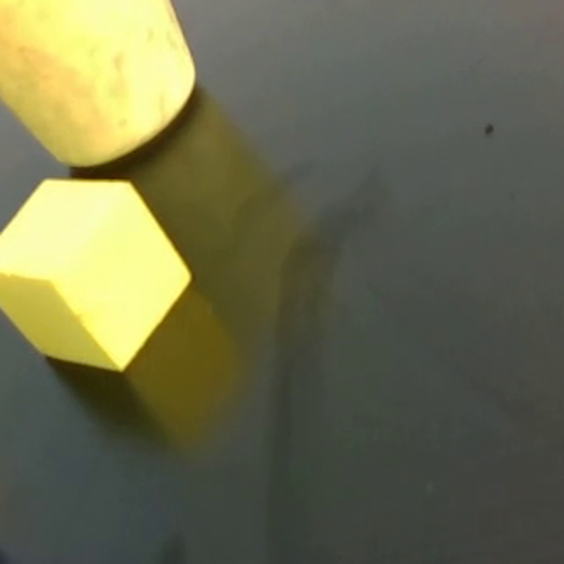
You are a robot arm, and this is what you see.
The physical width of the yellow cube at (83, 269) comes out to 0.041 metres.
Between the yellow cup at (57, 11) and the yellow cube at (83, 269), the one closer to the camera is the yellow cube.
